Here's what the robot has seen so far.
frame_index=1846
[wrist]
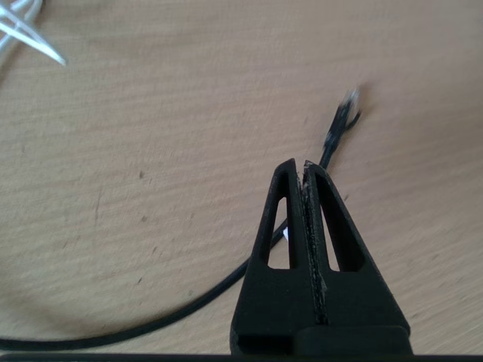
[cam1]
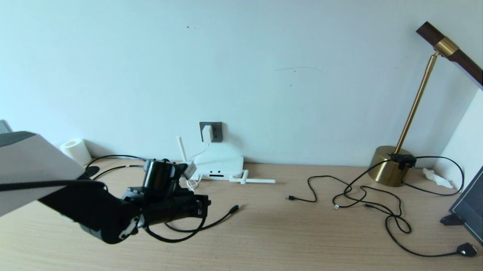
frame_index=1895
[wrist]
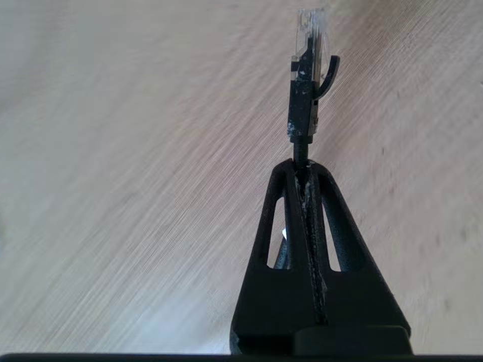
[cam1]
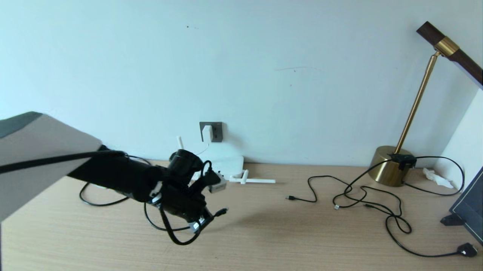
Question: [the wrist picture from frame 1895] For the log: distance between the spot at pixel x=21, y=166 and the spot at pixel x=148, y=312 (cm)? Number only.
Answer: 10.5

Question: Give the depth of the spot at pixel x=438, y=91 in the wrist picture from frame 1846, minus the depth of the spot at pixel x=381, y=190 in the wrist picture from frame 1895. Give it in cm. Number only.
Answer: 5.6

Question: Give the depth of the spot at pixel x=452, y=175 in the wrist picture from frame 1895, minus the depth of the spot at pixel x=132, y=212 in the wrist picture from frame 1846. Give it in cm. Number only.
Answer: -2.5

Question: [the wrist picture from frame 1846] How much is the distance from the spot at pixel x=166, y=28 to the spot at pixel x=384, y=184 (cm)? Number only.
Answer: 14.6

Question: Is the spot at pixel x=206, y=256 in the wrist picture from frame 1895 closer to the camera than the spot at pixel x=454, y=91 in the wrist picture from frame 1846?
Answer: Yes.

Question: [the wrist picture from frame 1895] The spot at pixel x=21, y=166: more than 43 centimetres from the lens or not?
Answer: No.

